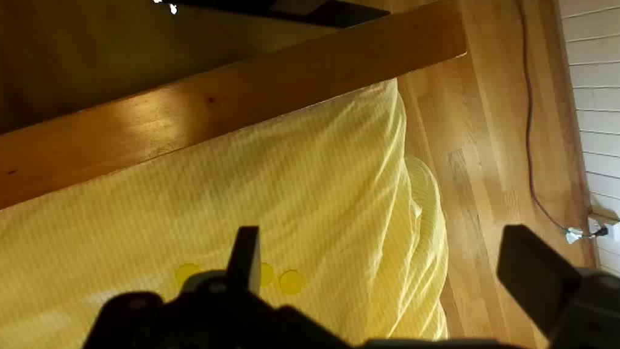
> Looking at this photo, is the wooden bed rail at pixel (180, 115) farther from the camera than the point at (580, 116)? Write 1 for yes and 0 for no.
0
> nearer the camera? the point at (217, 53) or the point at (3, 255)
The point at (3, 255).
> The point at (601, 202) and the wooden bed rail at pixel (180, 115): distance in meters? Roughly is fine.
1.8 meters.
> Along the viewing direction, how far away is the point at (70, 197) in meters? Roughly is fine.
0.5 meters.
